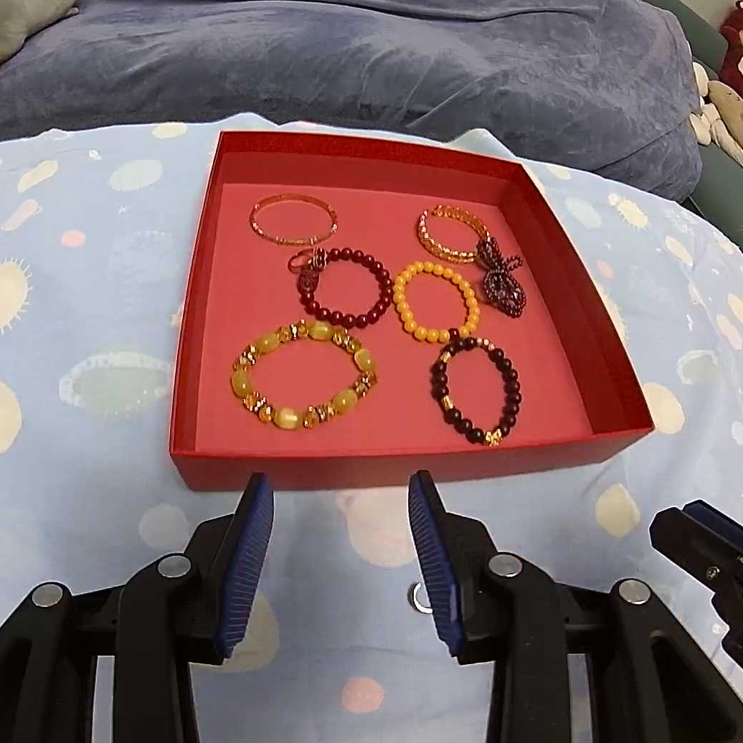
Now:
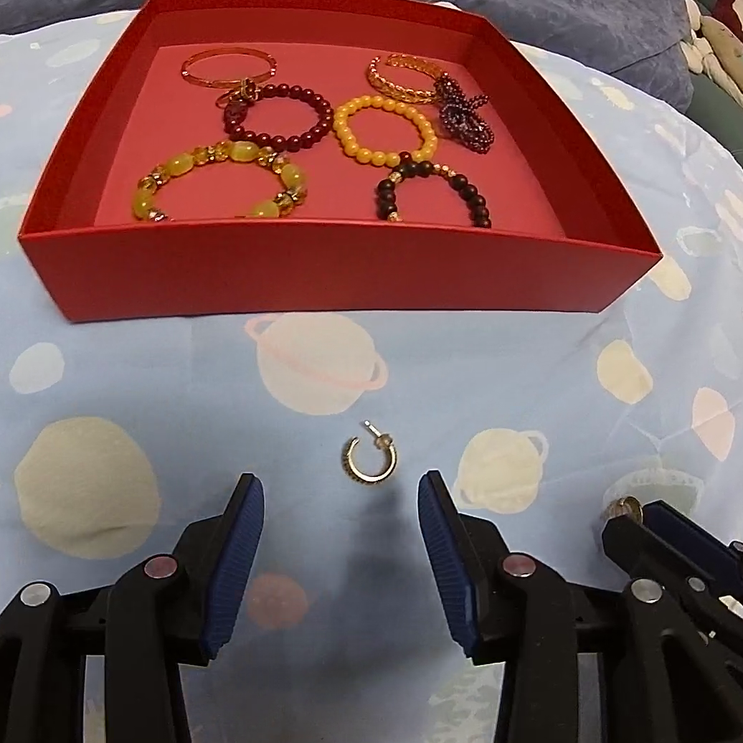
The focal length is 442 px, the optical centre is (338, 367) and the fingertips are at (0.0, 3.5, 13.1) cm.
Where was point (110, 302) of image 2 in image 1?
[232, 485]
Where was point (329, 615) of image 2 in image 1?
[397, 700]
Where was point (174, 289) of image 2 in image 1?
[281, 475]
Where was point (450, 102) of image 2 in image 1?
[490, 268]
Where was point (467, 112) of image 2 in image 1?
[505, 275]
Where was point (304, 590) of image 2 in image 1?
[380, 686]
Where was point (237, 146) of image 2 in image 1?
[316, 327]
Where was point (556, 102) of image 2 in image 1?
[580, 268]
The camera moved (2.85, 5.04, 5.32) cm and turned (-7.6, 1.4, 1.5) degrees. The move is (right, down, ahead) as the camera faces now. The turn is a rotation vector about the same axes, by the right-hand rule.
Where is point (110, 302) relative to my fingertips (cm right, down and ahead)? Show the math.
Same point in image 1: (232, 485)
Lens distortion: too large to triangulate
Depth by eye: about 13.7 cm
Right of the camera: about -7.9 cm
Down from the camera: about -2.2 cm
Offset = (right, down, depth) - fingertips = (-7.9, -2.2, 13.7) - (0.0, 3.5, 13.1) = (-7.9, -5.7, 0.6) cm
If I closed now, would that point be between the fingertips? no
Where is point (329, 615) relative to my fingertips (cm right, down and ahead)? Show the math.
Same point in image 1: (397, 700)
Lens distortion: too large to triangulate
Depth by eye: about 12.2 cm
Right of the camera: about -0.3 cm
Down from the camera: about 7.7 cm
Offset = (right, down, depth) - fingertips = (-0.3, 7.7, 12.2) - (0.0, 3.5, 13.1) = (-0.3, 4.2, -0.9) cm
If I closed now, would that point be between the fingertips? no
